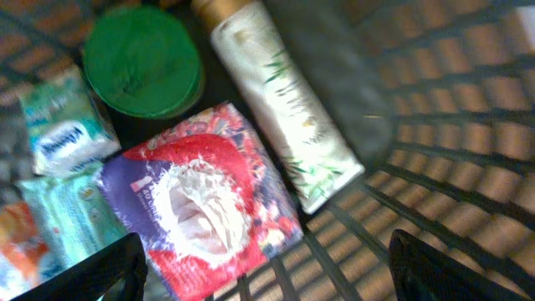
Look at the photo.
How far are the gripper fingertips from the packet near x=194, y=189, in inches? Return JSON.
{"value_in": 4.6}
